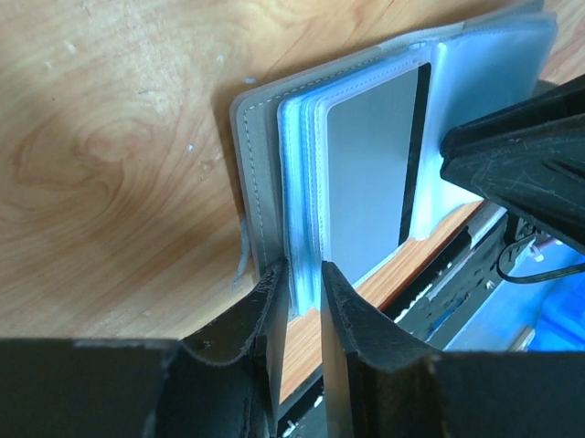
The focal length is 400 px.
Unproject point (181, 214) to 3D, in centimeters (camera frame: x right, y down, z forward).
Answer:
(-3.2, -0.1, 11.6)

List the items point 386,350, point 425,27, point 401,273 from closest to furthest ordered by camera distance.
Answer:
point 386,350 < point 425,27 < point 401,273

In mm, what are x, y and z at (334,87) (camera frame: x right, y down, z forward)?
(12, -39, 118)

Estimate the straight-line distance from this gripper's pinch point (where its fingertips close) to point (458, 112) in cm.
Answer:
9.4

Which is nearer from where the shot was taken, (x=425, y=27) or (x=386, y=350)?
(x=386, y=350)

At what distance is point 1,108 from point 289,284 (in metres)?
0.099

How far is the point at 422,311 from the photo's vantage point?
11.10 inches

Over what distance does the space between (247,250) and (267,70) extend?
6.1cm

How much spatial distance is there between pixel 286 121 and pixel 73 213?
0.060 meters

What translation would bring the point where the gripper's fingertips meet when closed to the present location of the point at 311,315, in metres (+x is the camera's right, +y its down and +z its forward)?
(0.005, 0.027, 0.037)

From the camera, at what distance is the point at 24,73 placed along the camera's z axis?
0.259ft

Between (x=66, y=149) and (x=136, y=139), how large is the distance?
16 millimetres

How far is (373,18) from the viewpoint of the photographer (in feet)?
0.420

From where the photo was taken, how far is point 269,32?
0.108m

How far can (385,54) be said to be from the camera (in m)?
0.133

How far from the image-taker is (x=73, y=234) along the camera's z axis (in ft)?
0.326

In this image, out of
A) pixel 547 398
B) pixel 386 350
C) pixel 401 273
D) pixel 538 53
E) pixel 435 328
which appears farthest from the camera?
pixel 435 328

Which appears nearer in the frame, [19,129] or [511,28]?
[19,129]

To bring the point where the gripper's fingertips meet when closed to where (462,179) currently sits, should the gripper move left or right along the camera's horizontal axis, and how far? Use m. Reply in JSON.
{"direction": "right", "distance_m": 0.064}

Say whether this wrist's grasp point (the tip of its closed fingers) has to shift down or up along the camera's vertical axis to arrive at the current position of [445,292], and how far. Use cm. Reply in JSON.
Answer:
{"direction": "down", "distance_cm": 3.7}

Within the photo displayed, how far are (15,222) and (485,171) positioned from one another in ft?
0.495

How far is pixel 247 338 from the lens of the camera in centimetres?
7.8

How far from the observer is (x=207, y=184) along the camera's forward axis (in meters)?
0.117

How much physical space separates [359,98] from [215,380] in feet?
0.336

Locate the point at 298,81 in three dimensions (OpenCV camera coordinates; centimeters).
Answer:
(0.2, -4.0, 11.6)

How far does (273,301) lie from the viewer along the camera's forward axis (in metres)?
0.103

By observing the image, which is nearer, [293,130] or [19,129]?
[19,129]
